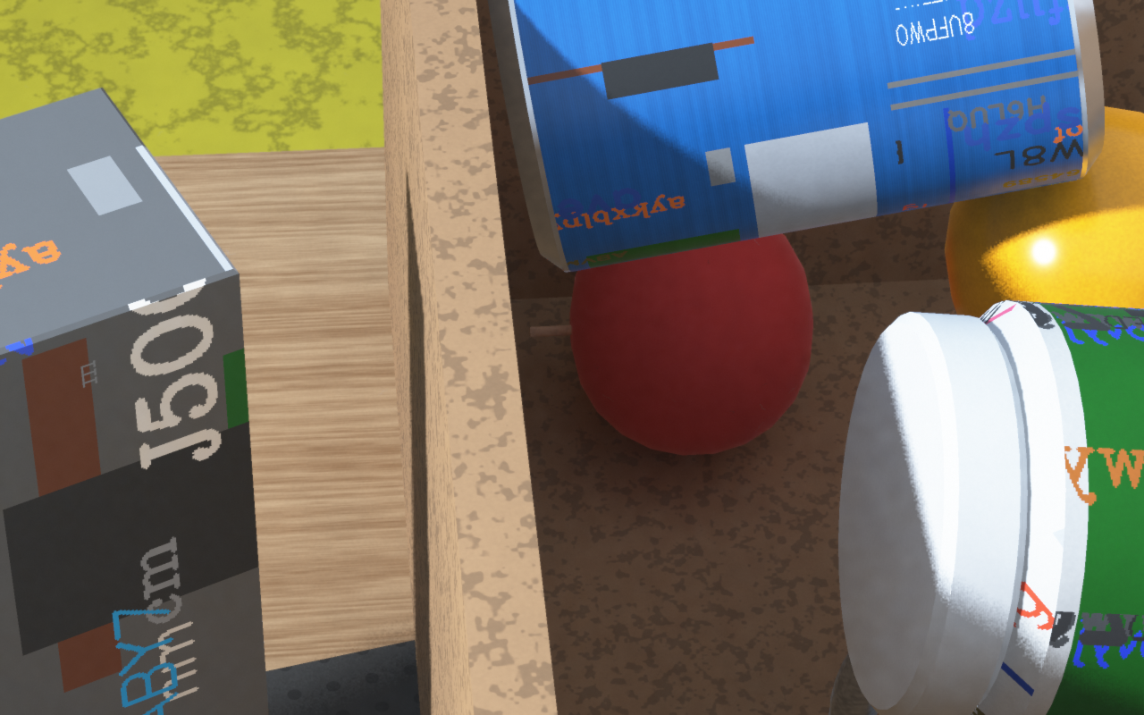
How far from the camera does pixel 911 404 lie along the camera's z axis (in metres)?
0.606

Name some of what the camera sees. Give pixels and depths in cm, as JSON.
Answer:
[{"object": "jar", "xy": [997, 514], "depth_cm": 58.2}]

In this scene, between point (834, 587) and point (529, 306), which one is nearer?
point (834, 587)

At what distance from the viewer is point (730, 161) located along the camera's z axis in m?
0.631

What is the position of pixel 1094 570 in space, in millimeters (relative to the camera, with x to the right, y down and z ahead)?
(90, 37, 582)

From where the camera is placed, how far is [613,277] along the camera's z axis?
809mm

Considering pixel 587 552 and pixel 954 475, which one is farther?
pixel 587 552

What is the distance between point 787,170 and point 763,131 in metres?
0.010

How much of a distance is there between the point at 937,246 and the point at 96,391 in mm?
344

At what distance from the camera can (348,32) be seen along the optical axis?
245.2cm

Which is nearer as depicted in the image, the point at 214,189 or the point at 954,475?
the point at 954,475

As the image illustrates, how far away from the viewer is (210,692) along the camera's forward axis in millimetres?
659

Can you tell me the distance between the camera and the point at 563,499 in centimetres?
83.1

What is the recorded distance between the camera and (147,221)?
0.602m

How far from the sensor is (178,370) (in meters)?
0.601

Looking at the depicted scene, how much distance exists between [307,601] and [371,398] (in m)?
0.072

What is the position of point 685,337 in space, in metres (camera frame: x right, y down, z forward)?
(0.027, -0.005, 0.799)

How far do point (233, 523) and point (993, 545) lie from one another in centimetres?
14.5
